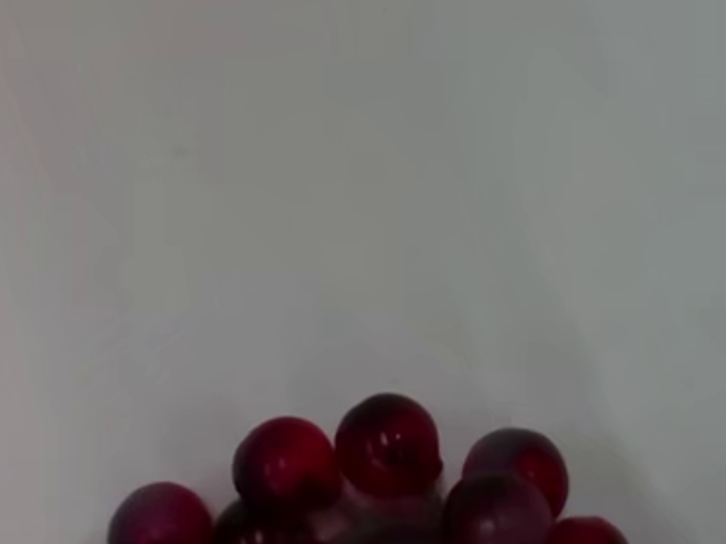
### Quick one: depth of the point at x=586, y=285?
roughly 25.0 cm

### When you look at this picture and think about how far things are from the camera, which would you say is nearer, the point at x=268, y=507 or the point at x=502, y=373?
the point at x=268, y=507

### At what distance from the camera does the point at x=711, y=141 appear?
roughly 26.2 cm

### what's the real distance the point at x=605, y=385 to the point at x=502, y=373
roughly 2.1 cm

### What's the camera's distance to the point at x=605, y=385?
roughly 24.0 cm

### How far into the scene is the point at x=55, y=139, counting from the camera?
roughly 26.8 cm

